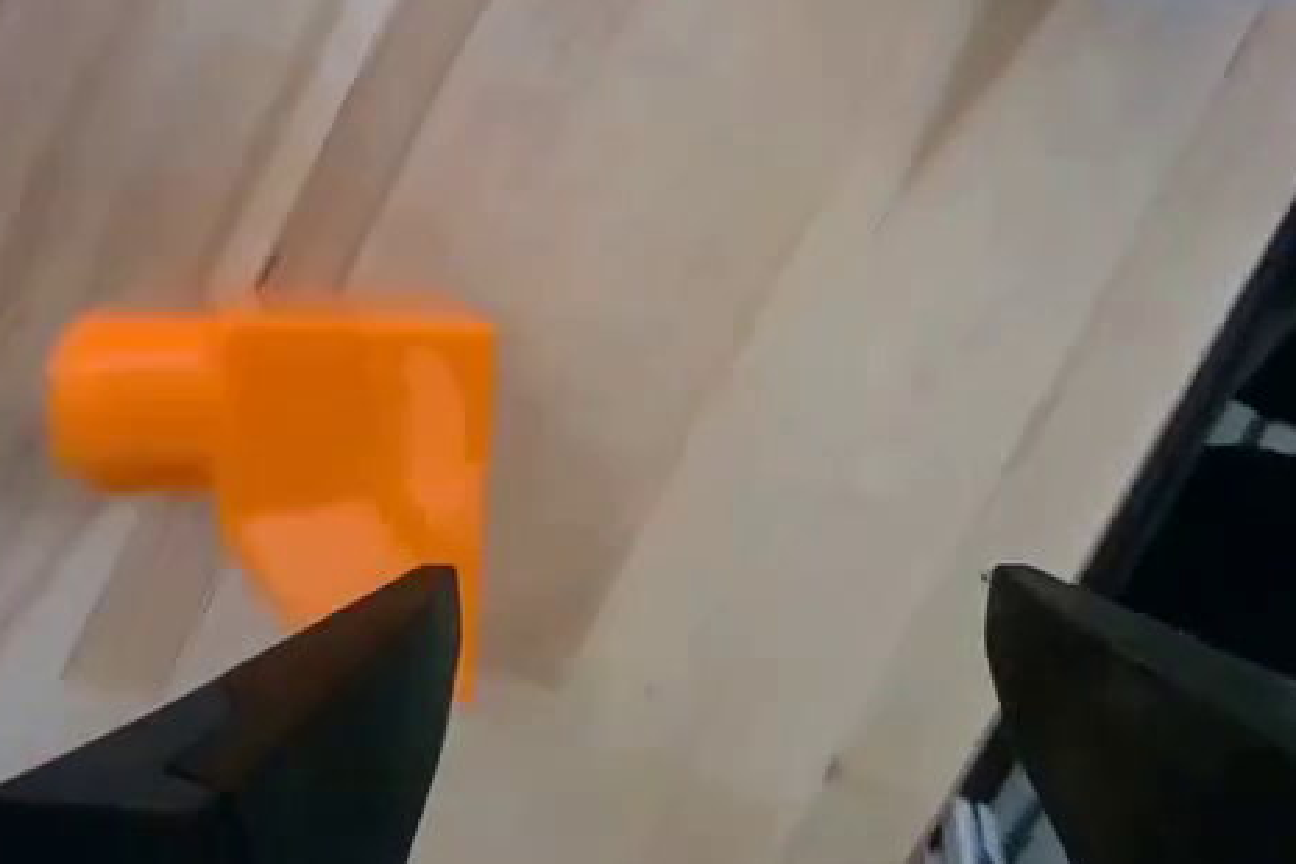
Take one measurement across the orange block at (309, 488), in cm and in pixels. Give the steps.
Physical span ≈ 5.6 cm
Edges: (69, 470), (483, 502)
Apparent span = √((483 − 69)² + (502 − 470)²) = 415 px
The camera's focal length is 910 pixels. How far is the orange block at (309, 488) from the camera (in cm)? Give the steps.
Distance from the camera = focal length × physical span ÷ apparent span = 910 × 5.6 ÷ 415 = 12.3 cm
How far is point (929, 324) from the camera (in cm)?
20.7
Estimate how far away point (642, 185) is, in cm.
16.7
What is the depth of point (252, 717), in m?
0.07
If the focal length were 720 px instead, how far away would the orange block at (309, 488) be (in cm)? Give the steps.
Distance from the camera = focal length × physical span ÷ apparent span = 720 × 5.6 ÷ 415 = 9.7 cm
